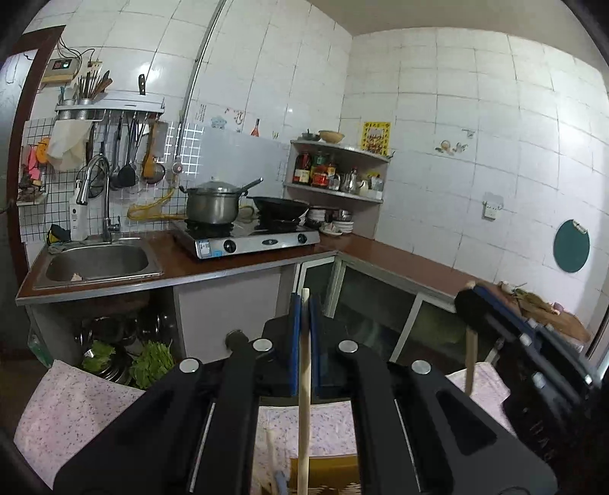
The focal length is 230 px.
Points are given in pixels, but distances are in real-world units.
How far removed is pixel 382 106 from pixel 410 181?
674mm

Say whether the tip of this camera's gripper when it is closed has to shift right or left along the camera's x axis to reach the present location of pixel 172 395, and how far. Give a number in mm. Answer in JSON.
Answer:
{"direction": "left", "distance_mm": 38}

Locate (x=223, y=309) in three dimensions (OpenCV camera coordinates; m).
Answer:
(-0.350, 0.288, 0.952)

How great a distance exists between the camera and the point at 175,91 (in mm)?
910

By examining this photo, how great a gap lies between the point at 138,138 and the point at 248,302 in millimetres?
959

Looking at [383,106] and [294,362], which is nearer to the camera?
[294,362]

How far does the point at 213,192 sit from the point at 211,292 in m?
0.404

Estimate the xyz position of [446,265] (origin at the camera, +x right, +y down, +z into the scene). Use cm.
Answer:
(99.2, 15.3, 141.2)

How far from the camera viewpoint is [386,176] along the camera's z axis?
1.669 m

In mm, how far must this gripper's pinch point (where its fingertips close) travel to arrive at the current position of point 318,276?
1180

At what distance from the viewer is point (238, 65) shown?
1095 millimetres

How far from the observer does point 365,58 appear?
5.257ft

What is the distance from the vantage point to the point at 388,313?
118.3cm

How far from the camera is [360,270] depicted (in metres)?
1.252

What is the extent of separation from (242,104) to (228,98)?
110 millimetres

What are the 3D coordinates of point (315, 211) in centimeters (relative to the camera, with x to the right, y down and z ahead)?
(9.0, -23.9, 178.7)

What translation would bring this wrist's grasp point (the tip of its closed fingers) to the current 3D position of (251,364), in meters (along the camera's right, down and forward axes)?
(-0.016, 0.003, -0.065)

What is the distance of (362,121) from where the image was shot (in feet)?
5.712

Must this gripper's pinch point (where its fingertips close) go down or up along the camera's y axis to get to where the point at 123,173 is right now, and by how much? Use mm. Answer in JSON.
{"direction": "up", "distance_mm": 340}

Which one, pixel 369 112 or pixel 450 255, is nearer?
pixel 450 255

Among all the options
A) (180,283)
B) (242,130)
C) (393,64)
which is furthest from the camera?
(393,64)

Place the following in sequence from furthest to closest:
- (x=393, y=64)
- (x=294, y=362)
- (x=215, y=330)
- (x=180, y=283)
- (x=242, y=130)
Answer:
(x=393, y=64)
(x=242, y=130)
(x=215, y=330)
(x=180, y=283)
(x=294, y=362)

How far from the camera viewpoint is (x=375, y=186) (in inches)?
64.89

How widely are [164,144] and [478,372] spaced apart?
1.526m

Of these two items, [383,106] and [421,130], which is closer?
[421,130]

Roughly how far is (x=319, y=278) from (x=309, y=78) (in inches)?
58.64

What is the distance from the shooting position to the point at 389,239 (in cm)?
170.6
